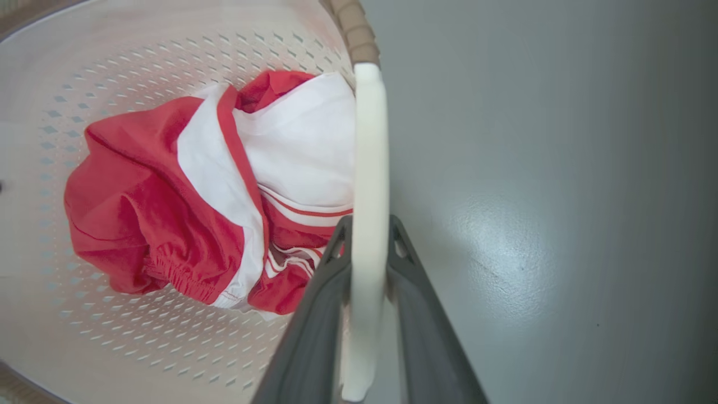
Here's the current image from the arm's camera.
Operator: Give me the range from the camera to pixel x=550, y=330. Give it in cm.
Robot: 22.3 centimeters
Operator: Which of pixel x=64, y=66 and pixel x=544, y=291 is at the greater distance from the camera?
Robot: pixel x=544, y=291
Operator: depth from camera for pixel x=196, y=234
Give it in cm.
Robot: 19.9 centimeters
